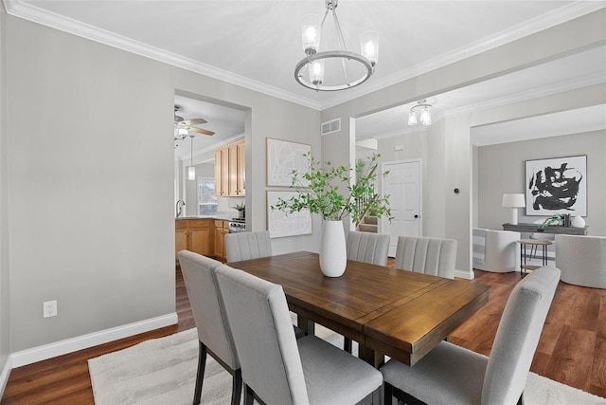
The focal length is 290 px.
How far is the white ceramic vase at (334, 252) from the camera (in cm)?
180.2
